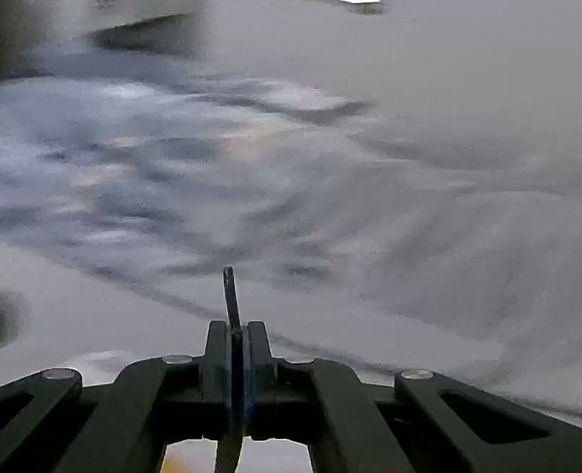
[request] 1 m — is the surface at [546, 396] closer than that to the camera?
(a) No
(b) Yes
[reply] (b)
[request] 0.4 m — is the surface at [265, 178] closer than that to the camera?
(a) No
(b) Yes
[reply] (a)
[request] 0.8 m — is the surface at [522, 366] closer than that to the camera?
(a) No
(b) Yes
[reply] (b)
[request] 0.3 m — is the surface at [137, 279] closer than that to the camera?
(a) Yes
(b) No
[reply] (b)
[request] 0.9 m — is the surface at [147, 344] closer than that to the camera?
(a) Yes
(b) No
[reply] (a)
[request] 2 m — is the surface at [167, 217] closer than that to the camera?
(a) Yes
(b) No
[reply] (a)
